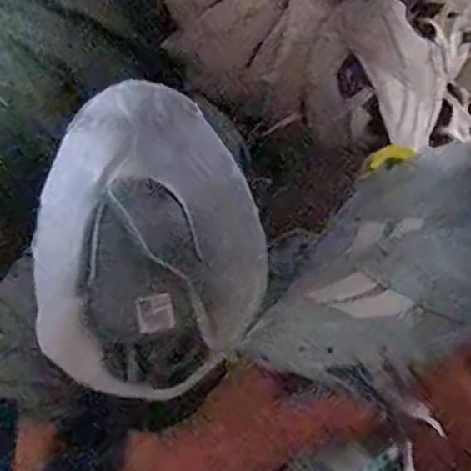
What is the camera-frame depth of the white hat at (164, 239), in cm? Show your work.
Opposite edges: (144, 80), (144, 400)
Actual span across the view ≈ 25.5 cm
Span in pixels = 400 - 80 = 320 px
Focal length ≈ 630 px
Depth = focal length * actual span / span in pixels = 630 * 25.5 / 320 = 50.2 cm
